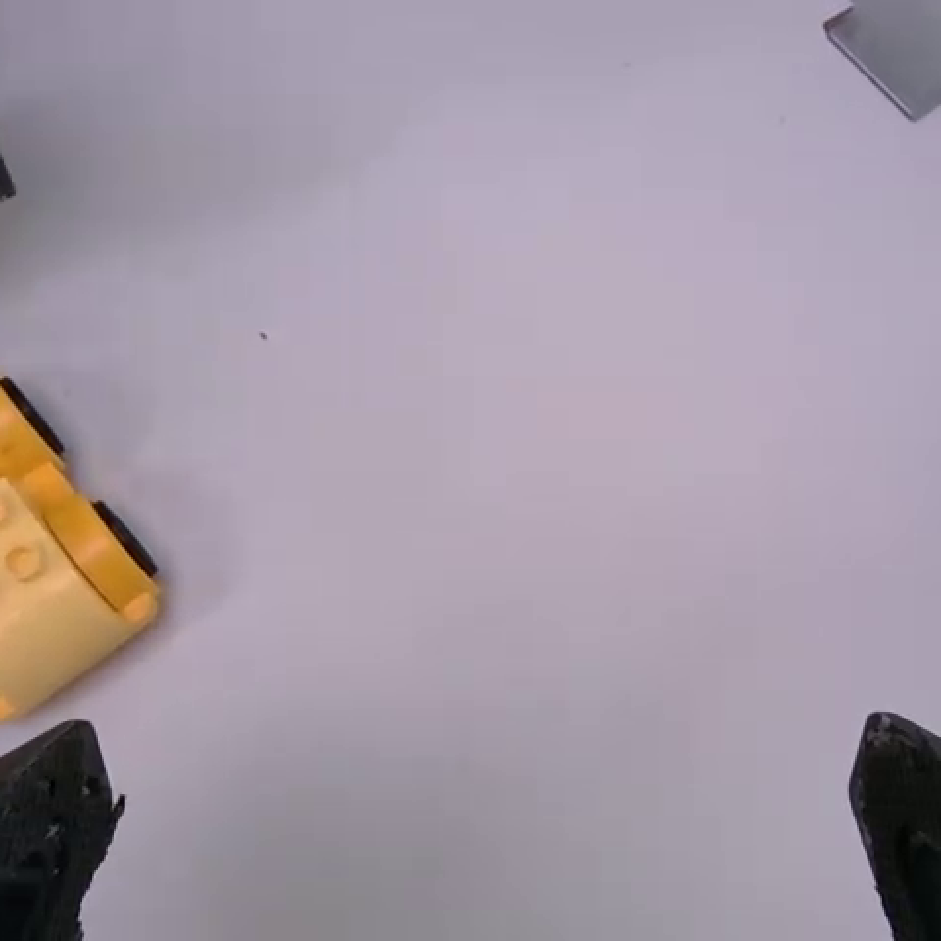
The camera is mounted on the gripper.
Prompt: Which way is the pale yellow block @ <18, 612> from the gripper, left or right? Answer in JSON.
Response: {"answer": "left"}

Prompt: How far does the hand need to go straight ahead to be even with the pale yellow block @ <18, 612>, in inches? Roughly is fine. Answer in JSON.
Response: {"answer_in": 3}

